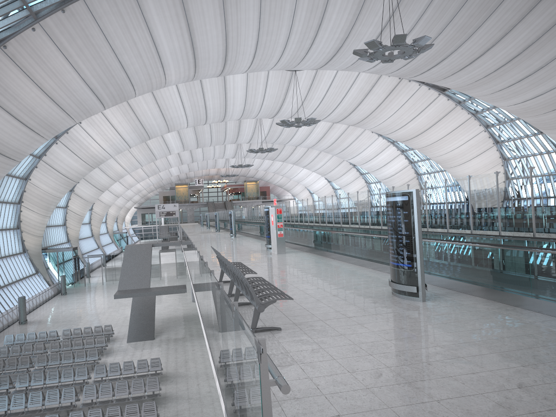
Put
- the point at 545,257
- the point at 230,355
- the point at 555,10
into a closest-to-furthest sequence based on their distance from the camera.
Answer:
the point at 230,355 < the point at 545,257 < the point at 555,10

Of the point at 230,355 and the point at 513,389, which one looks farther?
the point at 513,389

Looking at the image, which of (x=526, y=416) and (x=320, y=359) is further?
(x=320, y=359)

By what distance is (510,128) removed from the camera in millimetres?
47027

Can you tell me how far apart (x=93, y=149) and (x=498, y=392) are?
1769 inches

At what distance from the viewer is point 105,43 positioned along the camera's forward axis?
82.6ft

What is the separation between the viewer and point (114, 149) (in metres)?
46.5

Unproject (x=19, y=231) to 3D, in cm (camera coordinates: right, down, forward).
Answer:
(-2330, 208, 4345)

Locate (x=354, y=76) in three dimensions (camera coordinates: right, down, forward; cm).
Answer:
(721, -1236, 4520)

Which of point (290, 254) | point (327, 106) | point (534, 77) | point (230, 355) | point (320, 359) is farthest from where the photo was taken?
point (327, 106)

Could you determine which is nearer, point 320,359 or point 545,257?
point 320,359

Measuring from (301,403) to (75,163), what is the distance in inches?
1762

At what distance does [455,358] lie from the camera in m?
5.05

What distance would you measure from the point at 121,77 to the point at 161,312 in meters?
16.1

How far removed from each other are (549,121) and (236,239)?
1037 inches

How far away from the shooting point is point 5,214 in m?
40.0

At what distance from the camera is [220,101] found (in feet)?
150

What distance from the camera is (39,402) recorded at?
1652cm

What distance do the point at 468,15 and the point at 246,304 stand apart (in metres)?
27.2

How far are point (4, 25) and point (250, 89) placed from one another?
2570 cm

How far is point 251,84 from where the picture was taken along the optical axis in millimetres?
44404

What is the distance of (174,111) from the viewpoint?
44948 millimetres

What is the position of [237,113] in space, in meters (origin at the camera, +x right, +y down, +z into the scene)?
(-4.12, -9.70, 49.01)
